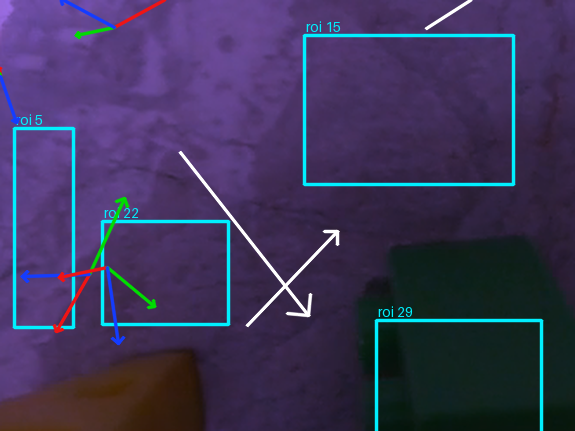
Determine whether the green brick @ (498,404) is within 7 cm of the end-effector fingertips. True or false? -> True
